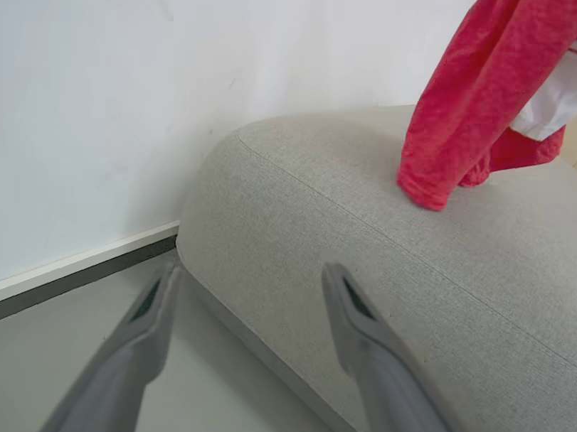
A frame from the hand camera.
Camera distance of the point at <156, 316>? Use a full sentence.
The depth of the point at <156, 316> is 0.083 m.
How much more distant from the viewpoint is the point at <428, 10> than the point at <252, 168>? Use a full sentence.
How much farther the point at <428, 10> is than the point at <252, 168> from the camera: 0.583 m.
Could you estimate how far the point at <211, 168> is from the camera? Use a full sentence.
The picture puts the point at <211, 168> at a depth of 0.468 m.
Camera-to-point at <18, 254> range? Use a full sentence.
The point at <18, 254> is at a depth of 0.413 m.
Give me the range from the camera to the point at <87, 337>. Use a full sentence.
From where the picture was taken, the point at <87, 337> is about 0.464 m away.
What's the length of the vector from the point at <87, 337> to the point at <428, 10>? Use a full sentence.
distance from the point at <87, 337> to the point at <428, 10> is roughly 1.150 m
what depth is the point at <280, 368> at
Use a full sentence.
The estimated depth of the point at <280, 368> from the camera is 0.495 m.
